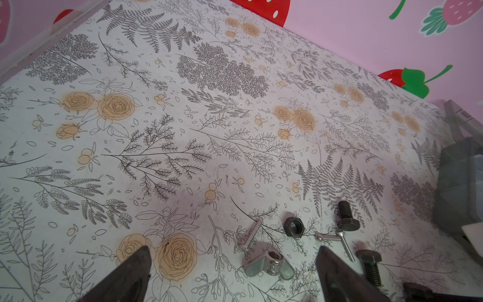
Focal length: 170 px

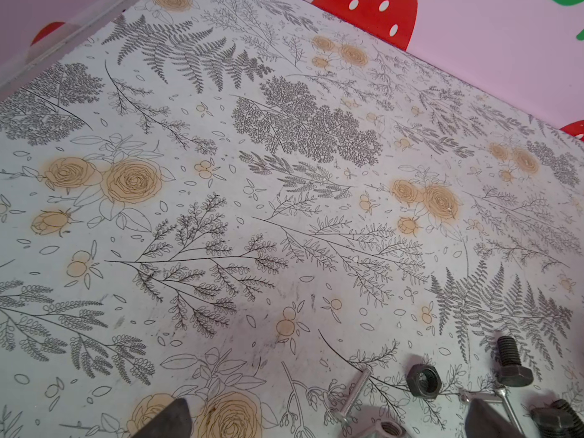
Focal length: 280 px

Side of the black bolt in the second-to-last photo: right.
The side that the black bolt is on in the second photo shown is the right.
